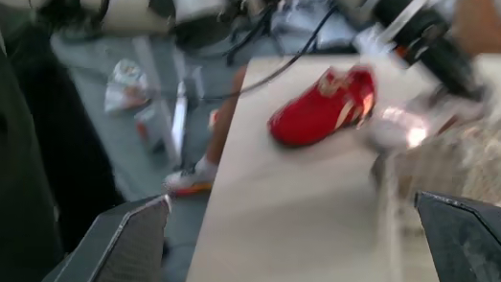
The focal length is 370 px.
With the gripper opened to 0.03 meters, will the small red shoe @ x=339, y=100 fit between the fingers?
No
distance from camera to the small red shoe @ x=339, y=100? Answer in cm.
46.4 centimeters
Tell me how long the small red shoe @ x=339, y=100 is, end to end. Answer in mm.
149 millimeters
